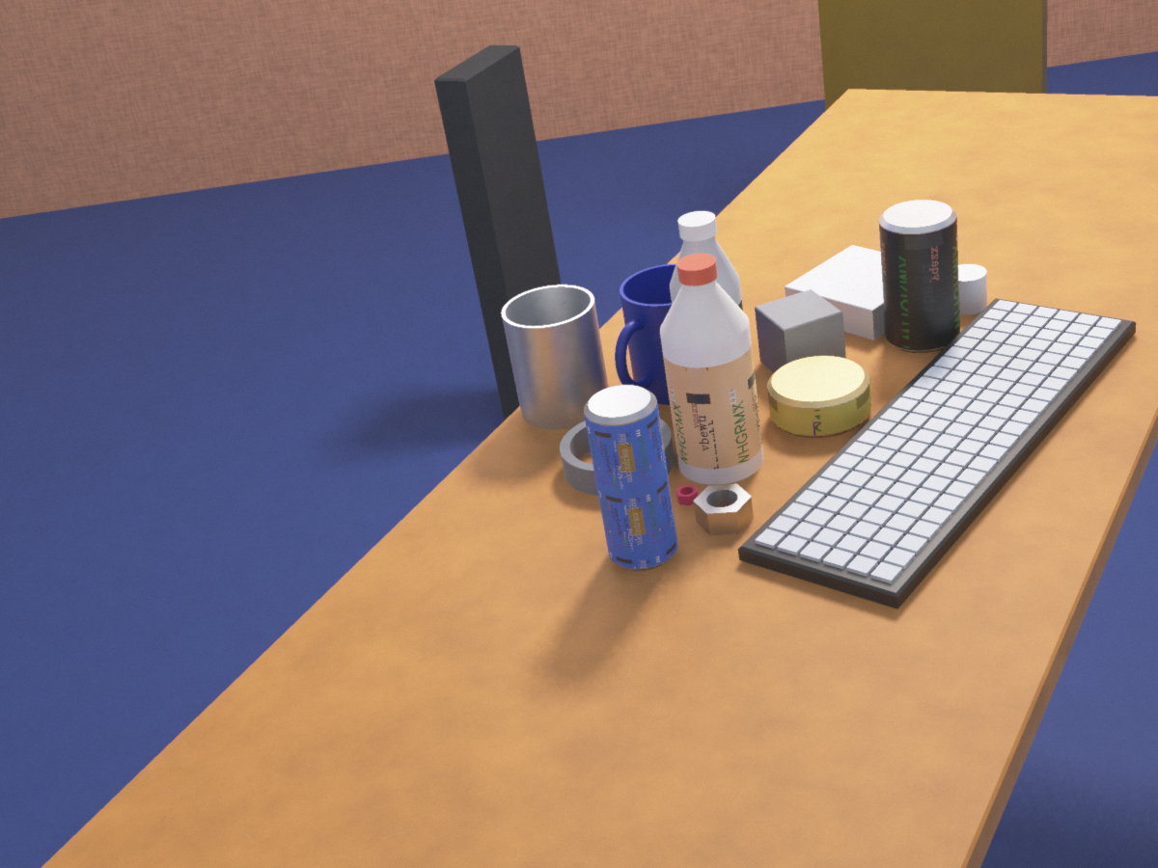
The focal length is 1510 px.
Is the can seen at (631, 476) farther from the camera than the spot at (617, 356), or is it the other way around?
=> the spot at (617, 356)
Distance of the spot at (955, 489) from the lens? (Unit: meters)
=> ~1.12 m
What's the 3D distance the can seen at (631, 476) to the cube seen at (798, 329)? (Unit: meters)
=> ~0.30 m
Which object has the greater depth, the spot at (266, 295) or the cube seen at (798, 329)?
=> the spot at (266, 295)
